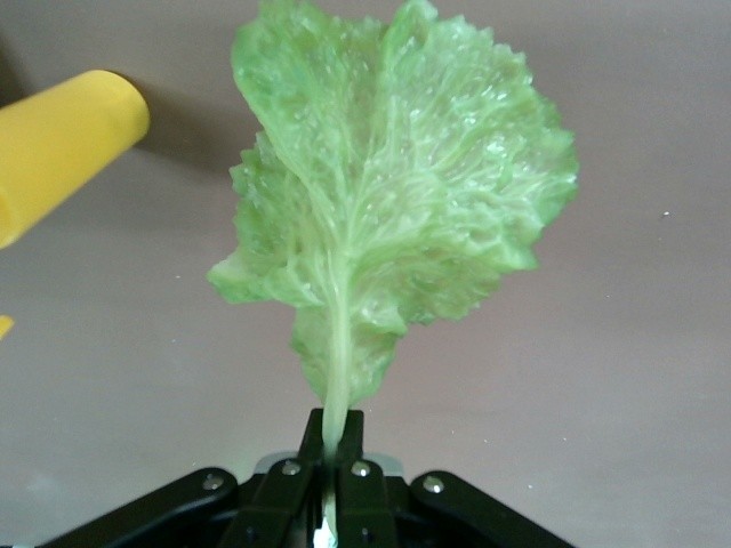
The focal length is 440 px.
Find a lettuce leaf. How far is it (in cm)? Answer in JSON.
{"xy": [394, 194], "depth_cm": 12.8}
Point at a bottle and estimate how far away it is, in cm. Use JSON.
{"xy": [63, 150], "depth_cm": 21.4}
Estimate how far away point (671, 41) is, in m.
0.246
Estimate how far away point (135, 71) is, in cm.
27.5
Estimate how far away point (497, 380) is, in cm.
43.0
